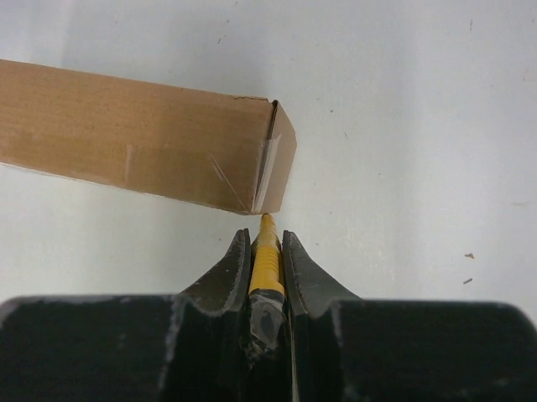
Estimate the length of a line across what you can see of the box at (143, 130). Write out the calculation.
Real size ~ 4.9 cm
Edges: (135, 190), (151, 83)
Size in the image = sqrt((151 - 135)**2 + (190 - 83)**2) = 108 px
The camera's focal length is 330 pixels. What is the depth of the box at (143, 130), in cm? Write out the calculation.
Depth = focal length * real size / size in the image = 330 * 4.9 / 108 = 15.0 cm
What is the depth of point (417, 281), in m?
0.22
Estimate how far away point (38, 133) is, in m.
0.15
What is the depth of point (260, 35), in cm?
24.6
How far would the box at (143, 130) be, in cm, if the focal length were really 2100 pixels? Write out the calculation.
Depth = focal length * real size / size in the image = 2100 * 4.9 / 108 = 95.3 cm
